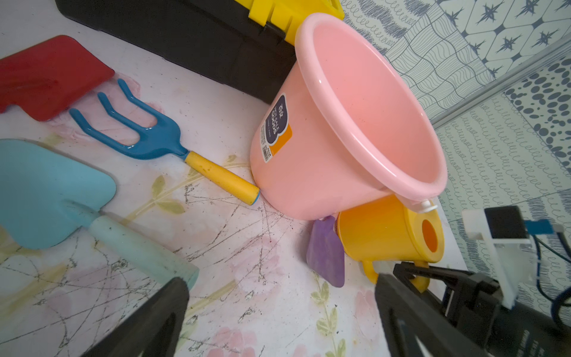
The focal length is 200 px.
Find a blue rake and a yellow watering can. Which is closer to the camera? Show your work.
Blue rake: at (148, 139), depth ≈ 24.2 cm
Yellow watering can: at (389, 235), depth ≈ 27.0 cm
Compare the depths: 24.2 < 27.0
Answer: blue rake
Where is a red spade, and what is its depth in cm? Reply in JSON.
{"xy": [49, 77], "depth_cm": 21.2}
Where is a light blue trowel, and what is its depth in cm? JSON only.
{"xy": [52, 192], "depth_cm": 18.2}
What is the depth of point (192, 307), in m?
0.202
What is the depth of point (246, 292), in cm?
23.3
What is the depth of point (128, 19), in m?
0.259
